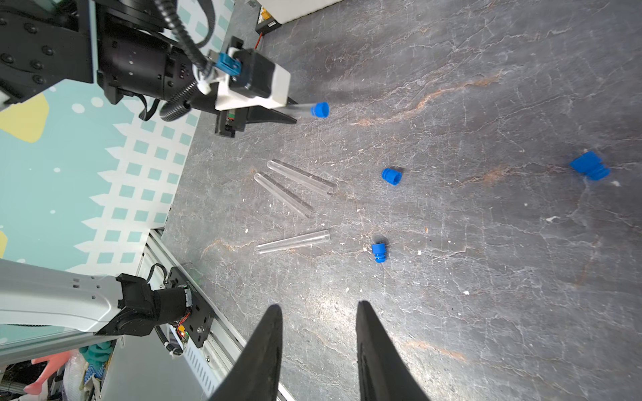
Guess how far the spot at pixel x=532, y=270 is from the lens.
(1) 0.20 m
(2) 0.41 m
1
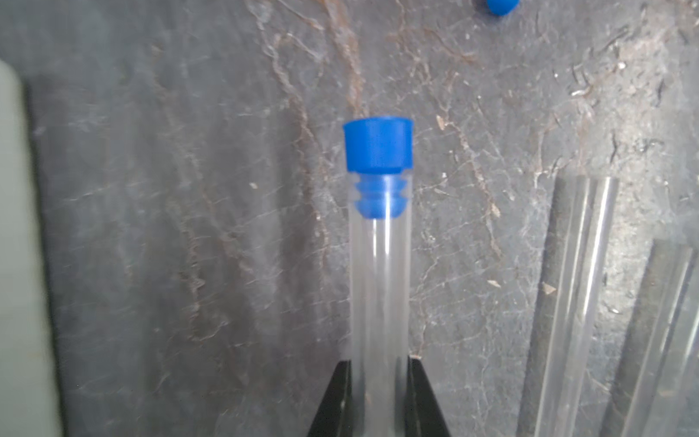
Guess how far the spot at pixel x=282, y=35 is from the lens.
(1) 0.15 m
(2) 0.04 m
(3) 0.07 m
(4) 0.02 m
1
